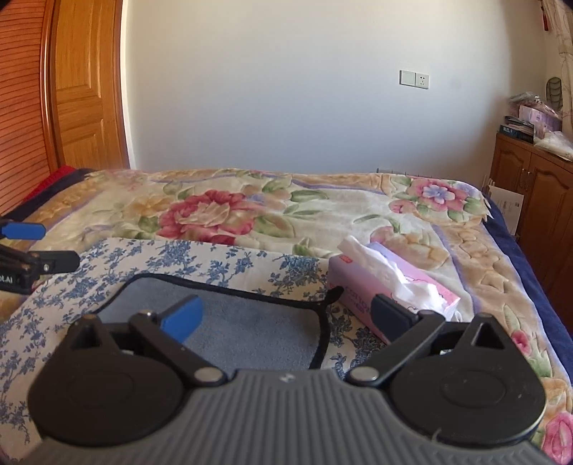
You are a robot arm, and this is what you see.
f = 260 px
lens-to-pixel 270,81 distance (cm):
133.1
farther of pixel 418,57 and pixel 478,194:
pixel 418,57
pixel 310,16 distance from viewpoint (cm):
109.3
pixel 335,83 depth value (cm):
127.3
